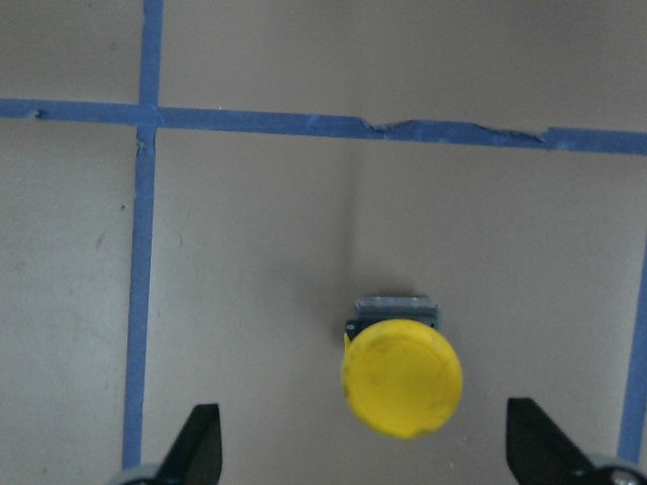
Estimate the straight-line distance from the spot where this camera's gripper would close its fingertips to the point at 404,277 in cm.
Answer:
7.8

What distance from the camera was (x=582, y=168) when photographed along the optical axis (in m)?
0.208

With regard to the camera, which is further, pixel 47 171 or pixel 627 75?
pixel 47 171

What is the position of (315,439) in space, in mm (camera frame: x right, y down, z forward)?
(-5, 97, 231)

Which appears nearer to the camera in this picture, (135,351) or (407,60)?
(407,60)

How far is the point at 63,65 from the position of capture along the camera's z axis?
0.233 meters

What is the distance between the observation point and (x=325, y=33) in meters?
0.217

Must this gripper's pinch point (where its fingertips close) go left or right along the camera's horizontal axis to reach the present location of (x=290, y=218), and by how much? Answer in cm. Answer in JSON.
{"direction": "left", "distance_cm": 2.8}

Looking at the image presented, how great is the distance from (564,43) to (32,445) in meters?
0.329

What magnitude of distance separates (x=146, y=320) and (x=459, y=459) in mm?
167

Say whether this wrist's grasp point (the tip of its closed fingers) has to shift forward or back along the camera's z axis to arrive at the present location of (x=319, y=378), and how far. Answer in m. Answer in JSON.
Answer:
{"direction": "forward", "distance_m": 0.069}

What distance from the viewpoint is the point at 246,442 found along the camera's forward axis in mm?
235

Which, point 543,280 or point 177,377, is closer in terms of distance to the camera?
point 543,280

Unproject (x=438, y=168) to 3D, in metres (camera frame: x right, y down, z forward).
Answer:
(0.052, -0.034, 0.215)

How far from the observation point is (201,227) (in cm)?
23.0

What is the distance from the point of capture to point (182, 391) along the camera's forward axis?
0.237 metres

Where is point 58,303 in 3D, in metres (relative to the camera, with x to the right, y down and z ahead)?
(-0.138, 0.031, 0.242)

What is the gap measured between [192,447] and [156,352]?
130mm

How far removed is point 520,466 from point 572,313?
0.101 meters

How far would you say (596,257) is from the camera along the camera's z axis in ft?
0.689

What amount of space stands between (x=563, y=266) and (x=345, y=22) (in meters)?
0.149

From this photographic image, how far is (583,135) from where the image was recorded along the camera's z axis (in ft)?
0.680

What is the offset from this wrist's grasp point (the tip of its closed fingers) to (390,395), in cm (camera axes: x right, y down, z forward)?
(0.9, -0.8, -0.8)

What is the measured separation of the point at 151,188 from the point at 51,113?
6.4 centimetres

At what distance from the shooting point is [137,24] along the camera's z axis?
0.227 meters
